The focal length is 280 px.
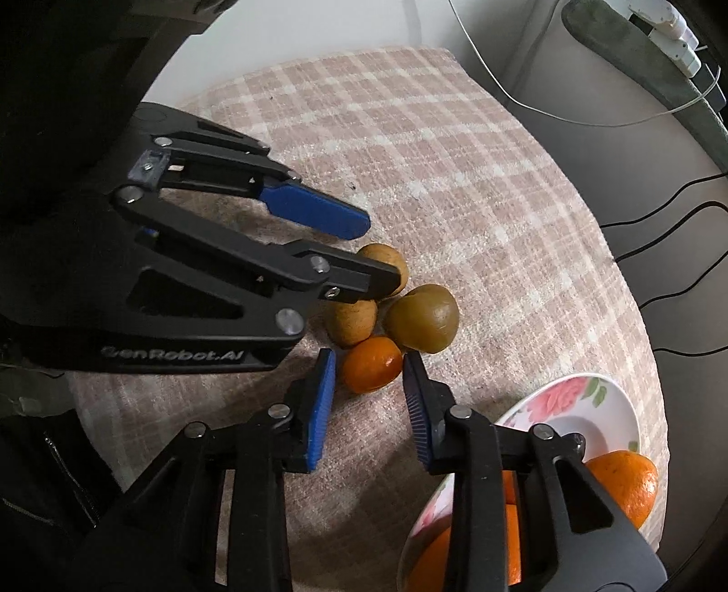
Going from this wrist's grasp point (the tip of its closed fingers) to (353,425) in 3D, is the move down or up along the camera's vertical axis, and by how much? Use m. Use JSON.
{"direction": "down", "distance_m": 0.030}

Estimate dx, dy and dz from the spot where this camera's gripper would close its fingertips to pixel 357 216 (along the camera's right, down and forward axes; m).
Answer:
(-0.005, -0.071, 0.007)

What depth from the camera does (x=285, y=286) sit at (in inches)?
3.00

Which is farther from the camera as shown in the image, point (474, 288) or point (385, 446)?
point (474, 288)

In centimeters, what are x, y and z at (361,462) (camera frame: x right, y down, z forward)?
(-0.2, 8.5, 11.7)

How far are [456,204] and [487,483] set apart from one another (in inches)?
6.34

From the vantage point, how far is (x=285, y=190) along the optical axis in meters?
0.11

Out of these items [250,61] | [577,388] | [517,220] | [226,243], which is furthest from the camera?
[250,61]

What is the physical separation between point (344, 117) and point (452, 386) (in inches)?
7.91

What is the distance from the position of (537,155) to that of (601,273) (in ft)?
0.39

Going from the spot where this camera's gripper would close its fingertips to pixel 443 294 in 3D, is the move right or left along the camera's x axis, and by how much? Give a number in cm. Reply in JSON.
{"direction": "right", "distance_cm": 3.4}

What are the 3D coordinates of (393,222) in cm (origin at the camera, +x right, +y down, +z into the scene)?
(1.6, -3.8, 16.2)

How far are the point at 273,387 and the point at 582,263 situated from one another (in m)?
0.23

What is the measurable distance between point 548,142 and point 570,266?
0.908 ft

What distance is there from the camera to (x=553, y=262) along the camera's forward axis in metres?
0.17

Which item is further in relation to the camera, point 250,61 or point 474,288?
point 250,61

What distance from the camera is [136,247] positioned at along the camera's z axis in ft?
0.15

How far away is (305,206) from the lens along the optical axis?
0.399 feet

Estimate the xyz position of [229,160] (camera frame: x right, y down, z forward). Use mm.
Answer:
(-55, -51, 95)

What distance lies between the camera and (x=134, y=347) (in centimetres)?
3.9

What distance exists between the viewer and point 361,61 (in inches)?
8.69

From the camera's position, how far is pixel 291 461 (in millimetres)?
63

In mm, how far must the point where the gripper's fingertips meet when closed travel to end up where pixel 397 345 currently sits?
17

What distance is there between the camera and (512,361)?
142 mm

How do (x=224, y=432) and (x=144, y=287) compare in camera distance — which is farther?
(x=224, y=432)

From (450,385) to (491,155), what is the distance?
17.7 cm

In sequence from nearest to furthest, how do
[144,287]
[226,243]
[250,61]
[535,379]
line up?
[144,287] → [226,243] → [535,379] → [250,61]
